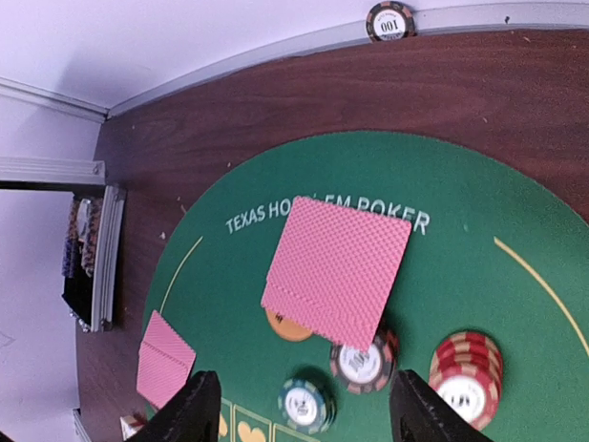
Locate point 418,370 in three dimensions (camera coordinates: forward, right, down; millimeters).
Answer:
(160, 70, 85)

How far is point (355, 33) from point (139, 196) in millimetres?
323

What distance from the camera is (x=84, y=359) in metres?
0.514

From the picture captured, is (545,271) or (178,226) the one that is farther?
(178,226)

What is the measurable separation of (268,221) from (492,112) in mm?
170

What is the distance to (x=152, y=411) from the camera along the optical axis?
331mm

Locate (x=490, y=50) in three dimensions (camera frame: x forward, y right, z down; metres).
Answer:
(0.153, 0.119, -0.104)

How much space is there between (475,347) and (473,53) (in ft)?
0.556

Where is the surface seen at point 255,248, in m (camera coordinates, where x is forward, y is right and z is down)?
(0.247, -0.030, 0.021)

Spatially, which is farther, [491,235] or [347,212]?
[347,212]

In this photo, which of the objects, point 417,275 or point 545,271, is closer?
point 545,271

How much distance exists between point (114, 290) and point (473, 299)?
1.495ft

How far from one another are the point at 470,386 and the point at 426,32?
8.84 inches

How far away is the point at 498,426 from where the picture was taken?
126mm

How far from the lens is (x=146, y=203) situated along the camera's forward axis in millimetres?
377

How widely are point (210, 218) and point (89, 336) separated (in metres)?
0.429

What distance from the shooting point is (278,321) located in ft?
0.725

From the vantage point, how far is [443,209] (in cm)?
16.4

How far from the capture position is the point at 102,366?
0.446 meters

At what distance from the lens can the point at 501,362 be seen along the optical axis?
0.427 ft

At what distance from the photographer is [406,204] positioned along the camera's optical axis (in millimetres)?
178

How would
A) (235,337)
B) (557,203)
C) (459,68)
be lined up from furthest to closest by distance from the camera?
(235,337) → (459,68) → (557,203)

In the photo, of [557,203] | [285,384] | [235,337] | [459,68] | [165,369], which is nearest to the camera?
[557,203]
